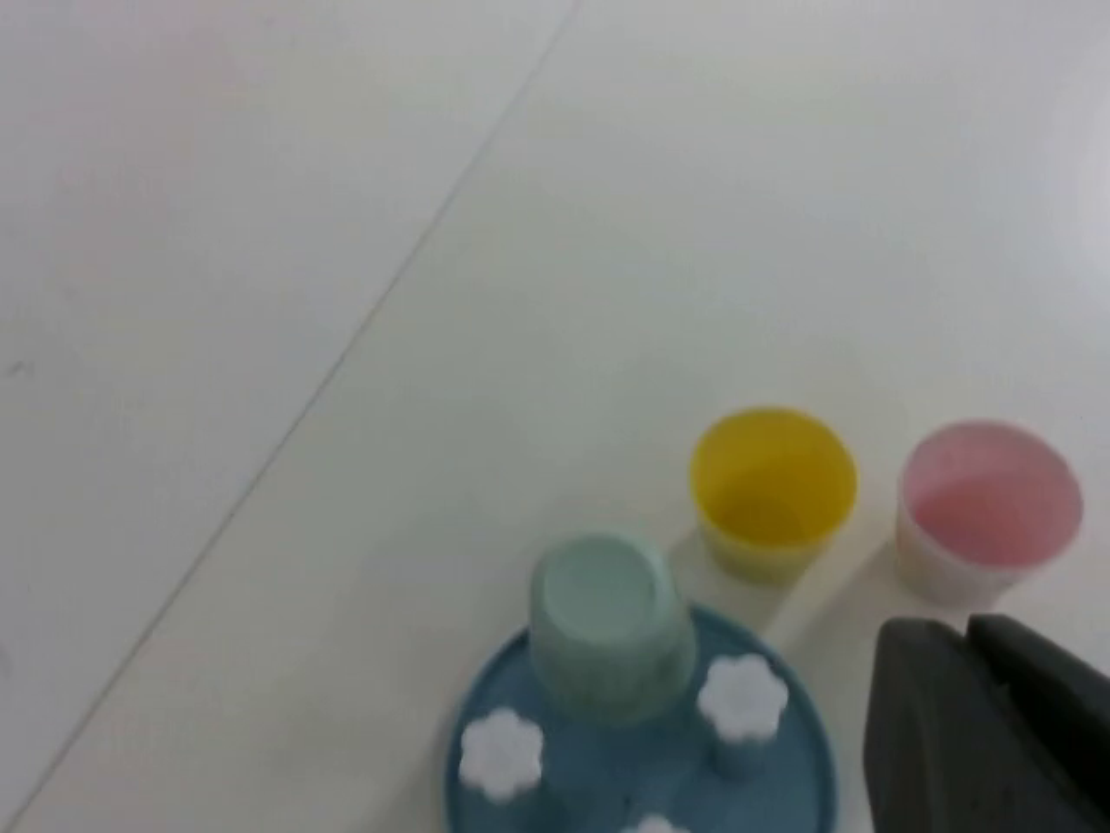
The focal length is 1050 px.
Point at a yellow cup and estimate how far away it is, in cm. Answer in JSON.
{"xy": [772, 476], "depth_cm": 54.3}
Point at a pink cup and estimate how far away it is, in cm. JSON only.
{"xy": [989, 498], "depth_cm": 51.0}
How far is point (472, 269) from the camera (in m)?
0.68
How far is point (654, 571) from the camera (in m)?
0.44
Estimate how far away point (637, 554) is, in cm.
43.8
